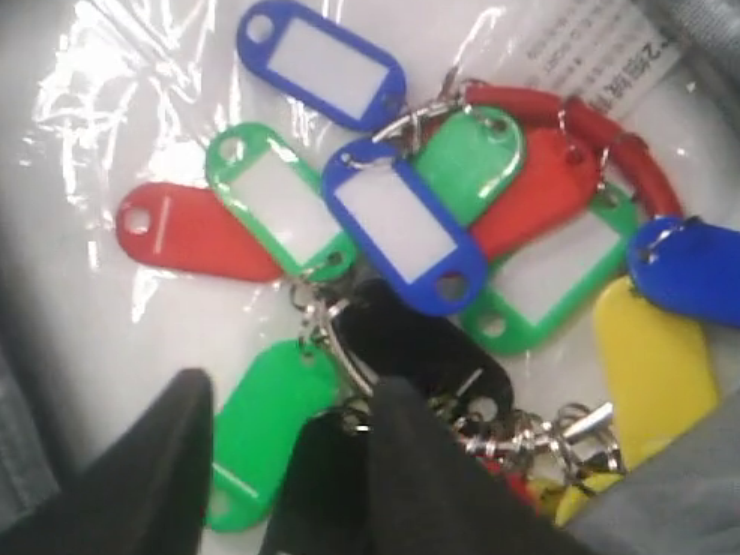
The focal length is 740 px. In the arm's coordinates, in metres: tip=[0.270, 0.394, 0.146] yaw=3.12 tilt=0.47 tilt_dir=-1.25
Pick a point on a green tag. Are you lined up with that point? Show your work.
Green tag: pixel (264, 431)
Where the gripper would land: (324, 390)
Error right in the picture ≈ -0.014 m
Error up in the picture ≈ -0.009 m
Picture right, in the arm's axes = (cos(yaw), sin(yaw)) = (cos(3.12), sin(3.12)) = (-1.000, 0.022)
Picture up, in the arm's axes = (-sin(yaw), cos(yaw)) = (-0.022, -1.000)
Move = error right × picture right + error up × picture up = -0.014 × (-1.000, 0.022) + (-0.009) × (-0.022, -1.000) = (0.014, 0.009) m
Goal = tip + move = (0.270, 0.394) + (0.014, 0.009) = (0.284, 0.403) m
Length of the move = √(0.014² + 0.009²) = 0.017 m
Lined up (within 0.02 m)? 0.017 < 0.02, so yes
